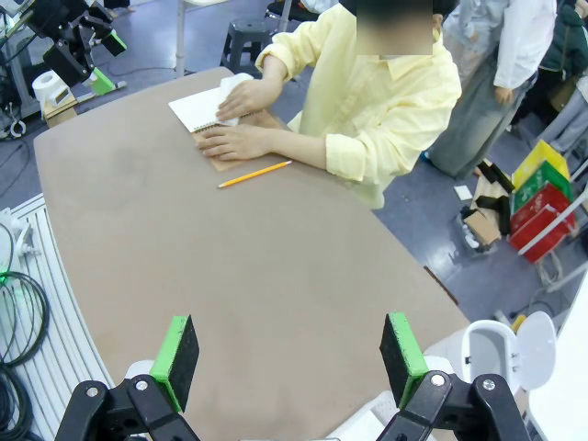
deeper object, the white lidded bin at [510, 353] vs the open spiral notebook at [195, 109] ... The open spiral notebook
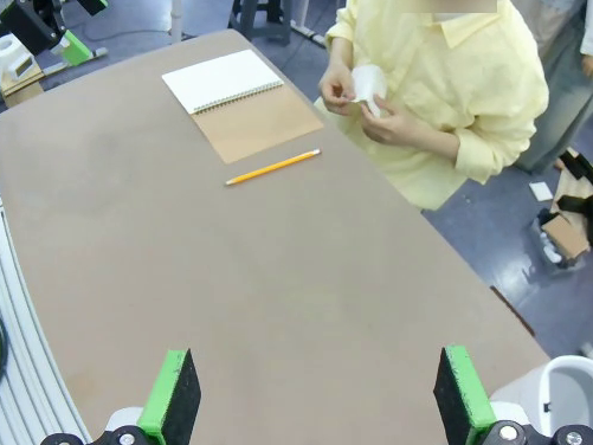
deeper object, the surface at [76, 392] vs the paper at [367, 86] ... The paper at [367, 86]
